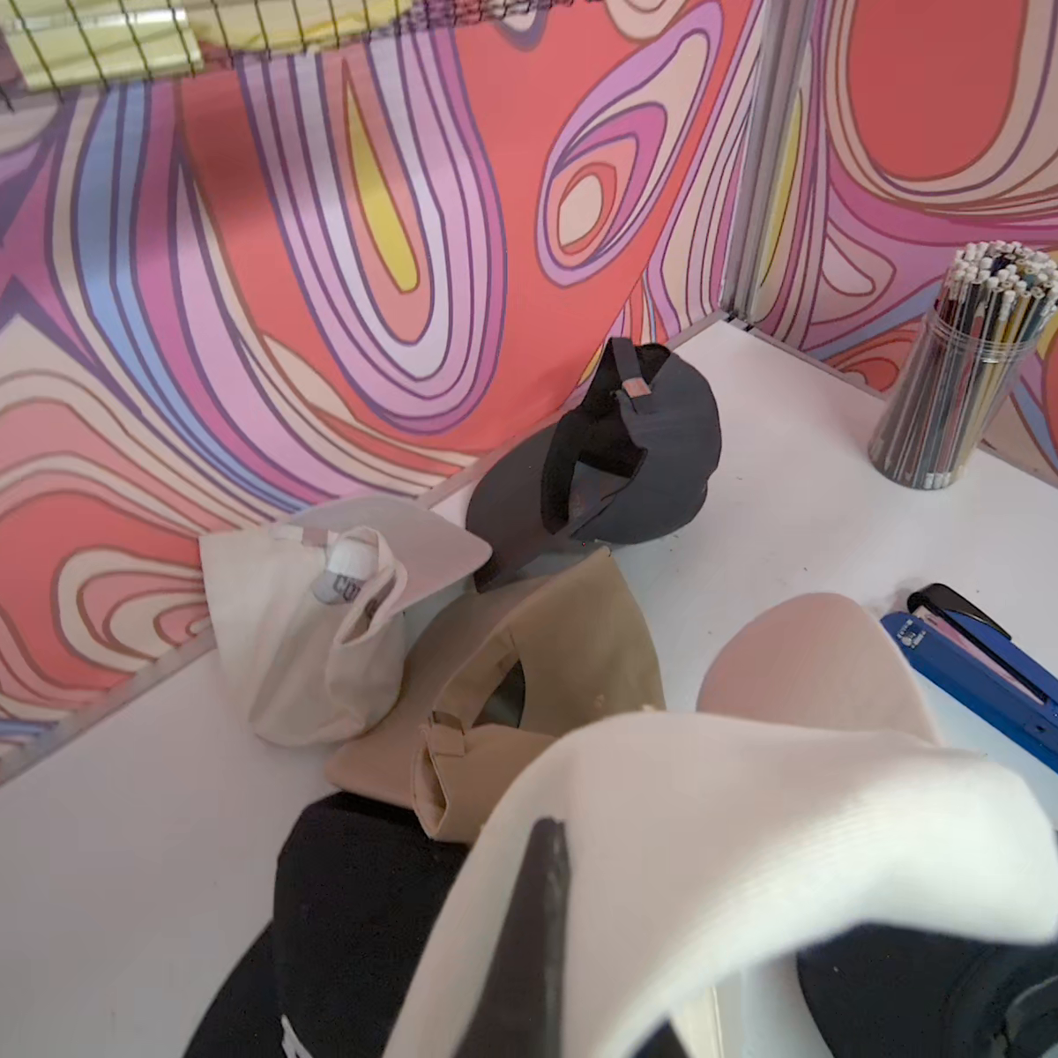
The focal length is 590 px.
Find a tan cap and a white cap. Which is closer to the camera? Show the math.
Tan cap: at (535, 661), depth ~ 40.2 cm
White cap: at (308, 630), depth ~ 47.2 cm
Depths: 40.2 < 47.2
Closer to the camera: tan cap
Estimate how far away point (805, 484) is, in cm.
57.9
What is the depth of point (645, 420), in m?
0.448
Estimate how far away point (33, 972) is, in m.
0.345
